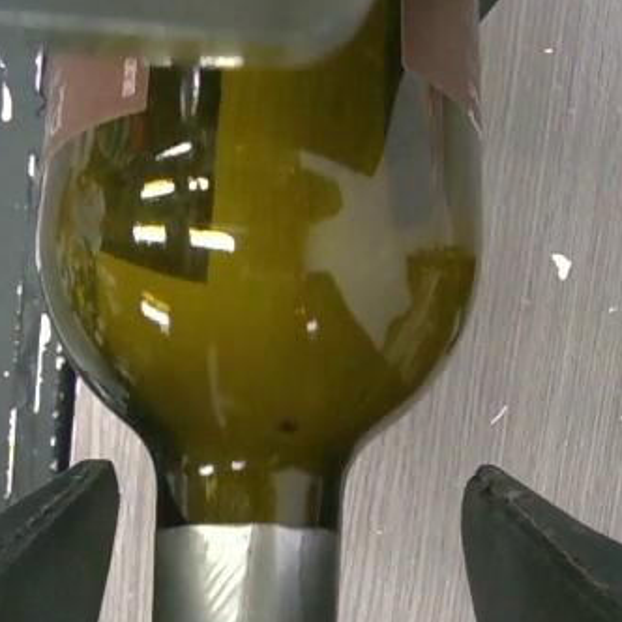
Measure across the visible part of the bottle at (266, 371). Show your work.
Real size ~ 5.3 cm
Opposite edges: (82, 375), (436, 368)
Size in pixels = sqrt((436 - 82)**2 + (375 - 368)**2) = 354 px
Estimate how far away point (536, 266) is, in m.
0.324
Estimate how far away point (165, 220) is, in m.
0.108
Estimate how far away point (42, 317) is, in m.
0.334
